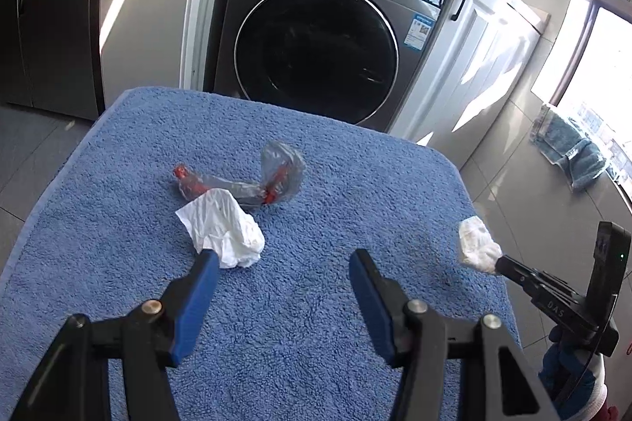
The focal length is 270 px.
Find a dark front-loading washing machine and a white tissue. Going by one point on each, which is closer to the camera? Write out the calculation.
Dark front-loading washing machine: pixel (331, 19), depth ~ 62.7 cm
White tissue: pixel (216, 223), depth ~ 21.1 cm
Compare the depths: 21.1 < 62.7
Closer: white tissue
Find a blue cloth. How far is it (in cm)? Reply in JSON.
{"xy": [284, 374], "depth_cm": 16.6}
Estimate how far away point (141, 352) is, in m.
0.054
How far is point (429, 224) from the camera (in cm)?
31.6
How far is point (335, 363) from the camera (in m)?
0.179
